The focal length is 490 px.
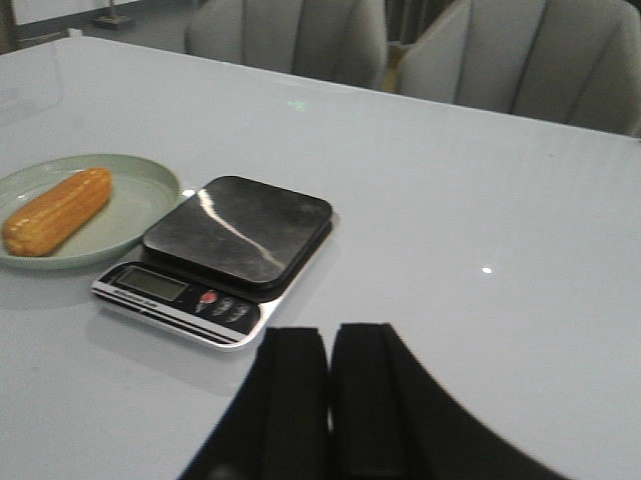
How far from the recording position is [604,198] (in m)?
0.62

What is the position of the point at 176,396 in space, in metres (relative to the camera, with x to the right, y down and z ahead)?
(-0.099, 0.118, 0.348)

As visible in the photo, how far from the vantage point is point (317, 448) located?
2.82 inches

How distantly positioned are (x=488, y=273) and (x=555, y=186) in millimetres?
229

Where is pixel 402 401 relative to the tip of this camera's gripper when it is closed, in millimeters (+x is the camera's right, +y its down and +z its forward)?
(11, -3, -34)

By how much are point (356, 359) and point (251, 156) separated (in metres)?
0.58

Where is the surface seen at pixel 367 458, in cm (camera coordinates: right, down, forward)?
(0.7, 3.3, 7.2)

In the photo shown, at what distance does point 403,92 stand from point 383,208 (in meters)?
0.60

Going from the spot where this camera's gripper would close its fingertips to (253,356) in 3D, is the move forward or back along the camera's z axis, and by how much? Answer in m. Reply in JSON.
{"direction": "forward", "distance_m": 0.262}

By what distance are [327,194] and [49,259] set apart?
0.981 feet

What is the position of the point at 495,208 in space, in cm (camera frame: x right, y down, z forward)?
(20.9, -2.3, 58.3)

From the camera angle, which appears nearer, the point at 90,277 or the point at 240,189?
the point at 90,277

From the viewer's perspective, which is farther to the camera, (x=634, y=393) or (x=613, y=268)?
(x=613, y=268)

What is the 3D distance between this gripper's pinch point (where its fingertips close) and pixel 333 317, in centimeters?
30.4

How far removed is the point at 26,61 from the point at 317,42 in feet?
2.05

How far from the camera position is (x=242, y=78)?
92.0 cm

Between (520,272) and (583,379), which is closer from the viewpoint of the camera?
(583,379)

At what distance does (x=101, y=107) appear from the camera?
2.515ft

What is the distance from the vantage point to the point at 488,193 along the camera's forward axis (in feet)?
2.01

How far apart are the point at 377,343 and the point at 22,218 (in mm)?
426

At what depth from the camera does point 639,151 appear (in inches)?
29.16

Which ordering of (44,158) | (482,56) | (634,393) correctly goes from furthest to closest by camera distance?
(482,56), (44,158), (634,393)

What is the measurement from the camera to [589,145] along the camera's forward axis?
2.454 ft

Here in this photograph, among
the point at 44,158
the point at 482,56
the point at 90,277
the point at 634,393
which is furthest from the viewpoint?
the point at 482,56

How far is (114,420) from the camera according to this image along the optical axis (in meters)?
0.33

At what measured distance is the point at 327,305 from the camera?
0.43 m

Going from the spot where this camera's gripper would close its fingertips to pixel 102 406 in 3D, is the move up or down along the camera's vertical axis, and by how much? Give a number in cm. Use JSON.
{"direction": "down", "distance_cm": 8.9}
